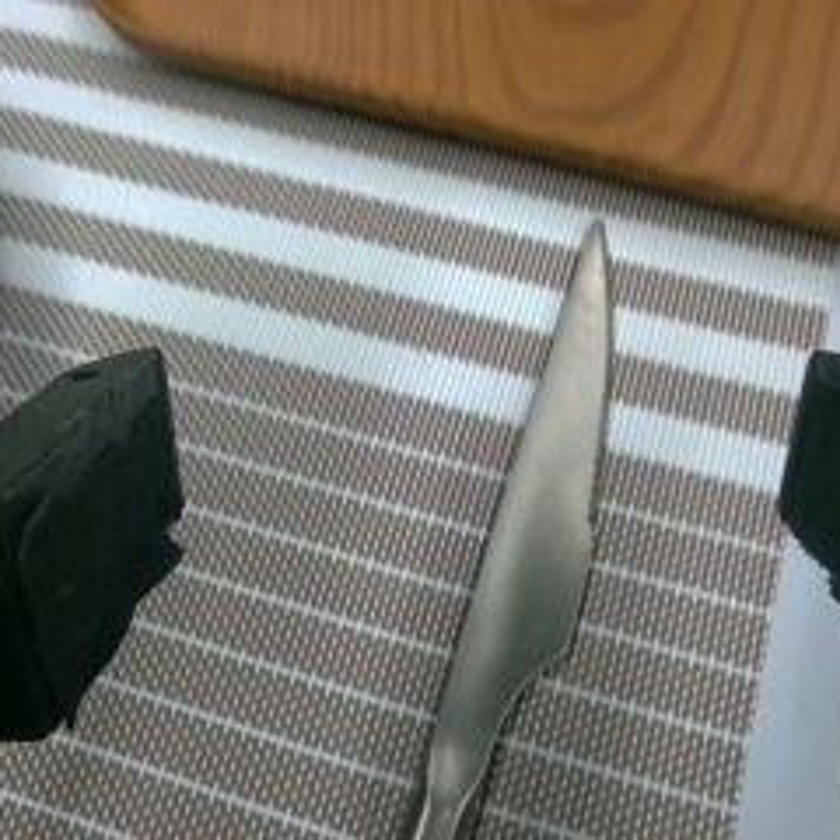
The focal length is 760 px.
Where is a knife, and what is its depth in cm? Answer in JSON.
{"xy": [540, 526], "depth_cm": 15.7}
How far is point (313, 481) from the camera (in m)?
0.165
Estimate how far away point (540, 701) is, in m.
0.152
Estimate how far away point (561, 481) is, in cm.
16.1
